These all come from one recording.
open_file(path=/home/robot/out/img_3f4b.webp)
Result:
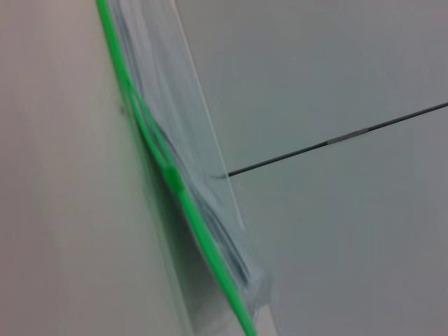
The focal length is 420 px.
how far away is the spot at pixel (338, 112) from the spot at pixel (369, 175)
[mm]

That's roughly 72 millimeters.

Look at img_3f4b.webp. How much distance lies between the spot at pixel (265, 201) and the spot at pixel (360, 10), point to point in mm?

Best guess: 222 millimeters.

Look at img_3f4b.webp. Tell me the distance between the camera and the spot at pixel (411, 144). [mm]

It's about 425 millimeters away.

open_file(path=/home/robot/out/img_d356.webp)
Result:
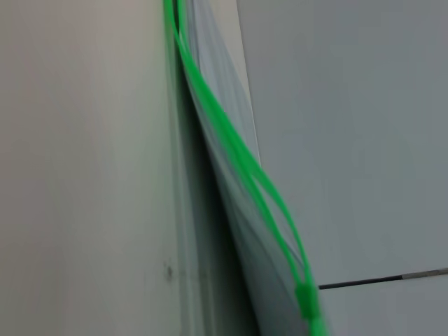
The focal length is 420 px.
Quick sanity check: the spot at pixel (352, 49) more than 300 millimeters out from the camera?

yes

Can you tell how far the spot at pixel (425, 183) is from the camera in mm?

The camera is 391 millimeters from the spot at pixel (425, 183).

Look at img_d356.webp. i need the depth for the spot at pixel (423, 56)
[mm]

The camera is 421 millimeters from the spot at pixel (423, 56).

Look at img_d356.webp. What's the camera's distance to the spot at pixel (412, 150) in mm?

402 millimeters.

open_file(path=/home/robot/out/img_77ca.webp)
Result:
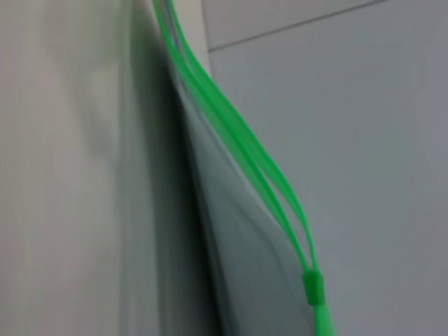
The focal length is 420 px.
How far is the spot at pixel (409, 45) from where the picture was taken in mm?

Maybe 405 millimeters.

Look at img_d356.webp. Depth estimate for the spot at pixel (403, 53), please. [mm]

427 millimeters.

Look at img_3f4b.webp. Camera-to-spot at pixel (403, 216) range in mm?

422 millimeters.

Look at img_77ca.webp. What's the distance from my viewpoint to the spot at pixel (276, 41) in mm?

Looks like 436 millimeters.

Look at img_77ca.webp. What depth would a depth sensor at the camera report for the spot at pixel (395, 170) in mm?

I'd say 388 millimeters.

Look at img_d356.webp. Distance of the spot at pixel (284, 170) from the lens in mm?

Approximately 432 millimeters.

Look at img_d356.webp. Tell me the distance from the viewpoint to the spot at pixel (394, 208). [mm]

Roughly 393 millimeters.

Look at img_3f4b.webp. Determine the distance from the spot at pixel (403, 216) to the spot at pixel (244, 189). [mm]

It's about 160 millimeters.

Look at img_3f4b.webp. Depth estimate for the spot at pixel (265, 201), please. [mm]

448 millimeters, roughly.

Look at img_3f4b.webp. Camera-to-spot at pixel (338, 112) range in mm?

442 millimeters.

